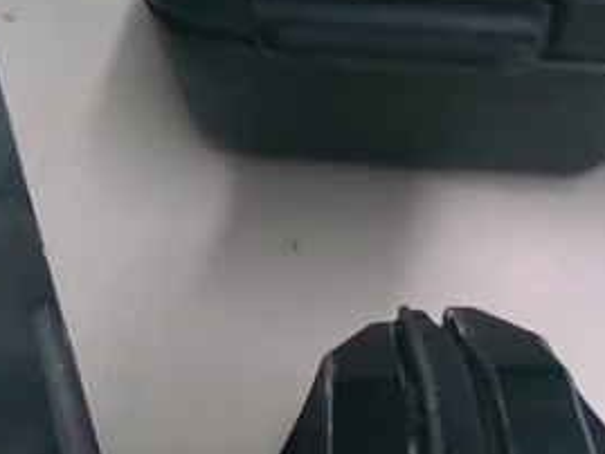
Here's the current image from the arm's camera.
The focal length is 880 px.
**Given point (419, 336) and point (457, 111), return the one farther from the camera.**
Point (457, 111) is further away.

**Compared to point (432, 324), how much farther from the lens is point (183, 414) (cm)?**
Depth difference is 3 cm.

**In this photo, does point (585, 109) lie less than 30 cm from the point the shot was taken from? True or false?**
true

**Point (154, 398) or point (594, 446), which one's closer?**
Point (594, 446) is in front.

**What distance is there between point (432, 324) and point (594, 446) (cm)?**
My estimate is 2 cm.

